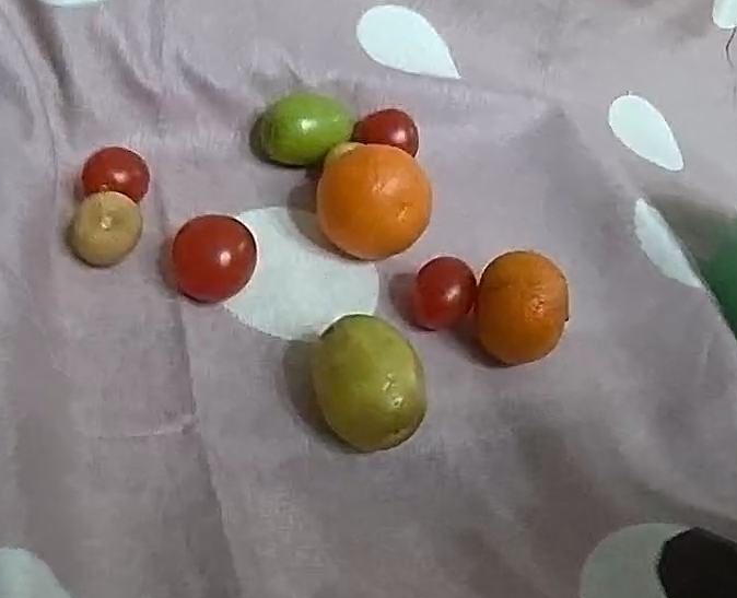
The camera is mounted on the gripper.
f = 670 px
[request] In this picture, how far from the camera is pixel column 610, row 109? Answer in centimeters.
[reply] 45.6 centimeters
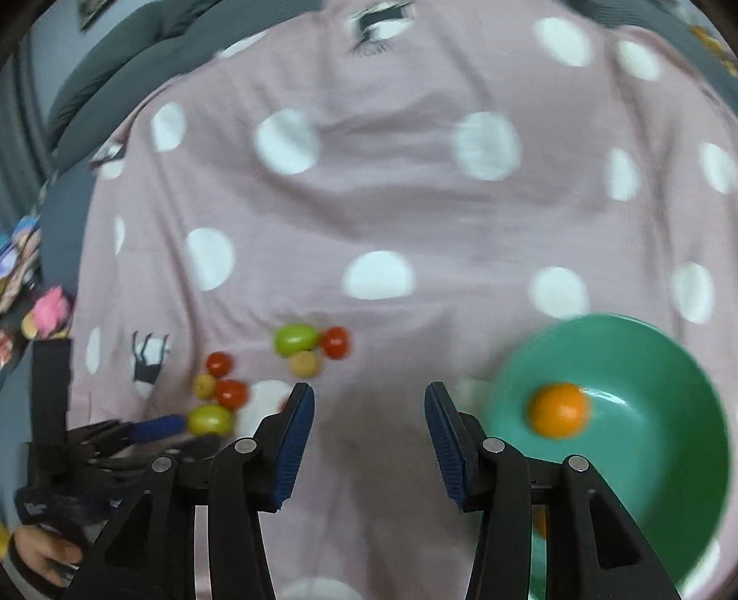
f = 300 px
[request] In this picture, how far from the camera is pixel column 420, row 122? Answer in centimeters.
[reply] 25.0 centimeters
